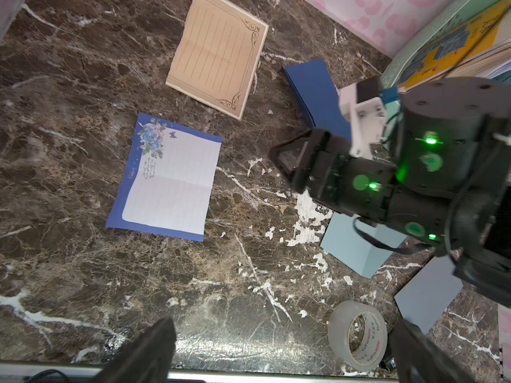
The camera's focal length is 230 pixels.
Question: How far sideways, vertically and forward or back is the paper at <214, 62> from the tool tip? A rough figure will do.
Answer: Left 12cm; up 11cm; forward 40cm.

